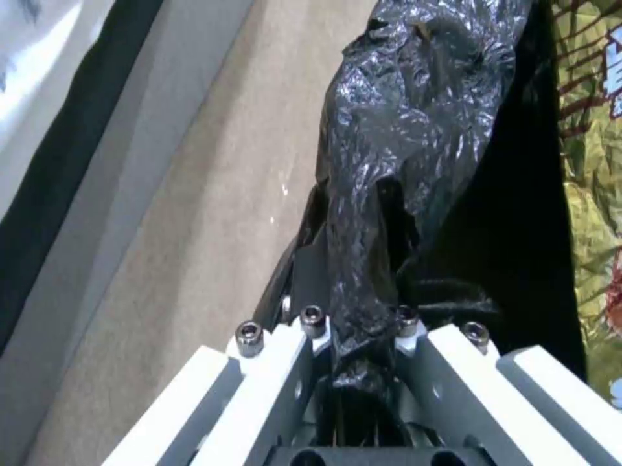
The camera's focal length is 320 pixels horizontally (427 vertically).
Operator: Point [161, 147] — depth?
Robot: 56.7 centimeters
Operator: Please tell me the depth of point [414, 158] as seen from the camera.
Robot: 10.3 centimeters
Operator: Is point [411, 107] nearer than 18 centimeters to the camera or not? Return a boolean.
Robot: true
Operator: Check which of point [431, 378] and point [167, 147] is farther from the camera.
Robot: point [167, 147]
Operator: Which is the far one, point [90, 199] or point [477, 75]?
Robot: point [90, 199]
